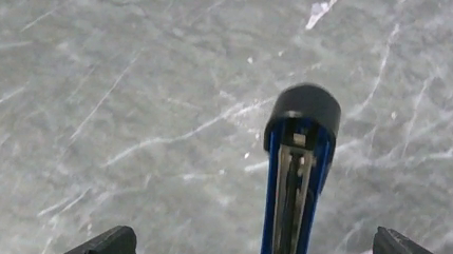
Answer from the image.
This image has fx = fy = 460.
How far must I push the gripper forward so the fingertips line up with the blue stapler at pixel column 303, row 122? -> about 42 mm
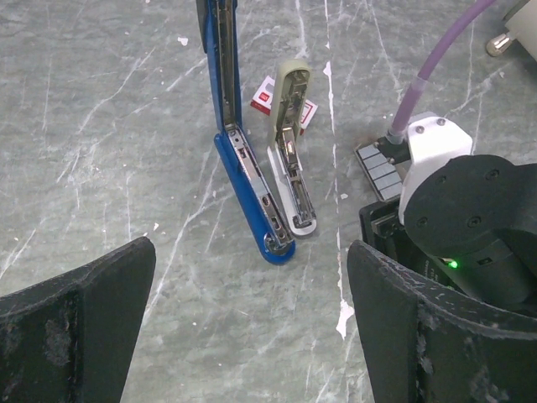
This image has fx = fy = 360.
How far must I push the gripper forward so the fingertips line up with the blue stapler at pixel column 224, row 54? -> about 212 mm
